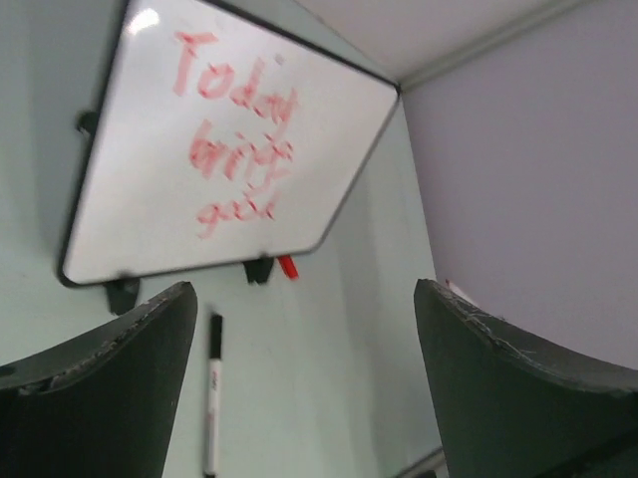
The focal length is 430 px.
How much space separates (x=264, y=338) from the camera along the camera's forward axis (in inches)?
17.53

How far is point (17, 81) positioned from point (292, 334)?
0.34 m

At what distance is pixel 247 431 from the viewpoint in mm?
401

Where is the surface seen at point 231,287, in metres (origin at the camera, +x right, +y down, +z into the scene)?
(-0.088, 0.048, 0.427)

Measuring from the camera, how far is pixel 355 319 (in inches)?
22.86

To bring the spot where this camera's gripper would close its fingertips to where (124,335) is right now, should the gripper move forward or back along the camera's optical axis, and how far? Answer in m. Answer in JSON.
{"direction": "back", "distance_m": 0.054}

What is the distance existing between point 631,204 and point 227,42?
694mm

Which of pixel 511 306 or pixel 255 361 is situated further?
pixel 511 306

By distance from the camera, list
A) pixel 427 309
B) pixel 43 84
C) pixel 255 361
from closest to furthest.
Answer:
pixel 427 309 < pixel 43 84 < pixel 255 361

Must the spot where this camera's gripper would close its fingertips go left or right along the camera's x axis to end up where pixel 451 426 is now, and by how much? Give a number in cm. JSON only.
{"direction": "right", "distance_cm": 4.0}

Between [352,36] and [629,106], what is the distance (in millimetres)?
472

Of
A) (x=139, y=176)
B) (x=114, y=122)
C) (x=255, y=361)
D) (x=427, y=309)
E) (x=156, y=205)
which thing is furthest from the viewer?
(x=255, y=361)

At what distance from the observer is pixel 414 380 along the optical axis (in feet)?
2.17

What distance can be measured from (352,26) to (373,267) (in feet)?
1.41

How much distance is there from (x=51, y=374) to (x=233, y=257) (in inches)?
13.20

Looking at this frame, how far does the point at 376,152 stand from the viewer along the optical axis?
73.8cm

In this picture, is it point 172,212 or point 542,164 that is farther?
point 542,164

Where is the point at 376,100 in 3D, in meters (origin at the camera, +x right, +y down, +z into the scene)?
(0.053, -0.131, 0.405)

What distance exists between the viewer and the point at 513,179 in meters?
0.80

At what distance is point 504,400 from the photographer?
0.271 ft

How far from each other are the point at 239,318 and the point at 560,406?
0.38 metres

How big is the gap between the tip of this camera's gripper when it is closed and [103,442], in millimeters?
79

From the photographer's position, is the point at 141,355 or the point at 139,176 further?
the point at 139,176

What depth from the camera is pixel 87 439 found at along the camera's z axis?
0.249 ft

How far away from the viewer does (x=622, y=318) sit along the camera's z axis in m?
0.68

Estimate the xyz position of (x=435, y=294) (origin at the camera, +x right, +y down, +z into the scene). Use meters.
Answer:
(0.034, 0.016, 0.128)

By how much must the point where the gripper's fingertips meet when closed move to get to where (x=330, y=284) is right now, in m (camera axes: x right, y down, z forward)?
(0.019, 0.039, 0.404)
